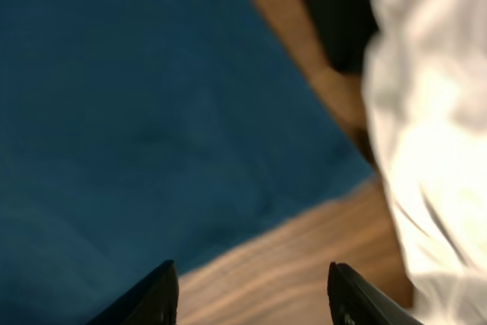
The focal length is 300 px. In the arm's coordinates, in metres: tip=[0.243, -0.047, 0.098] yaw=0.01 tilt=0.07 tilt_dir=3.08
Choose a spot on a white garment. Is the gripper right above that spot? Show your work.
White garment: pixel (460, 93)
Going straight down, the gripper lands at: (271, 150)
Gap right in the image ≈ 0.100 m
Gap up in the image ≈ 0.041 m
Image right, in the arm's axes = (cos(yaw), sin(yaw)) = (cos(0.01), sin(0.01)) = (1.000, 0.010)
Image up, in the arm's axes = (-sin(yaw), cos(yaw)) = (-0.010, 1.000)
Move = gap right · image right + gap up · image up = 0.100 · (1.000, 0.010) + 0.041 · (-0.010, 1.000) = (0.100, 0.042) m
Target = tip + move = (0.243, -0.047) + (0.100, 0.042) = (0.343, -0.005) m
Distance to move = √(0.100² + 0.042²) = 0.108 m
Lined up (within 0.02 m)? 0.108 ≥ 0.02, so no
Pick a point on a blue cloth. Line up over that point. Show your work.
Blue cloth: pixel (156, 142)
Going straight down, the gripper lands at: (271, 150)
Gap right in the image ≈ -0.076 m
Gap up in the image ≈ 0.004 m
Image right, in the arm's axes = (cos(yaw), sin(yaw)) = (cos(0.01), sin(0.01)) = (1.000, 0.010)
Image up, in the arm's axes = (-sin(yaw), cos(yaw)) = (-0.010, 1.000)
Move = gap right · image right + gap up · image up = -0.076 · (1.000, 0.010) + 0.004 · (-0.010, 1.000) = (-0.076, 0.003) m
Target = tip + move = (0.243, -0.047) + (-0.076, 0.003) = (0.167, -0.044) m
Distance to move = √((-0.076)² + 0.003²) = 0.076 m
Lined up before the move (within 0.02 m)? 0.076 ≥ 0.02, so no
